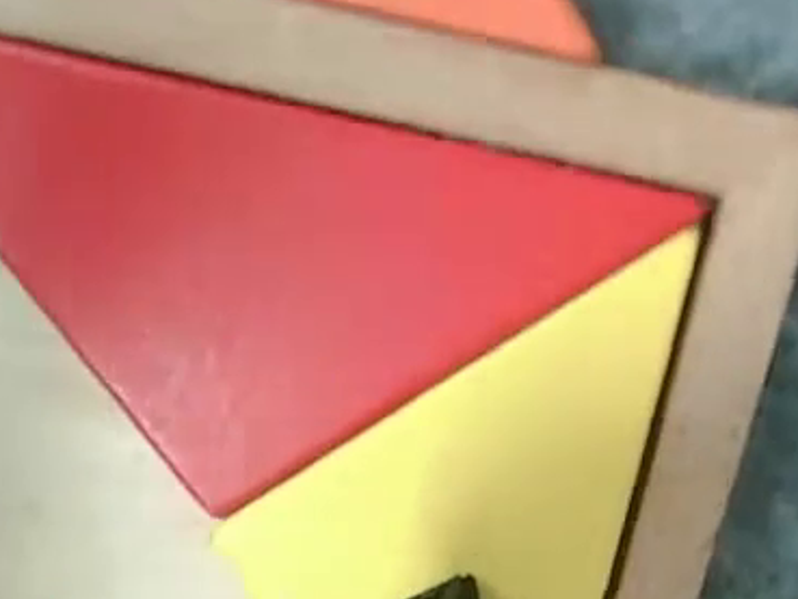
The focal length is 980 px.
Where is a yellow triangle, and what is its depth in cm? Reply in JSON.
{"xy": [500, 478], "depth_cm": 12.6}
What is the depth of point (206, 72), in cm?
11.3
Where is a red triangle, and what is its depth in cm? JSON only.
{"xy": [269, 269], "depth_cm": 11.9}
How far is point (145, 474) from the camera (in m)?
0.139
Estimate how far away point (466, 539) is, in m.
0.129
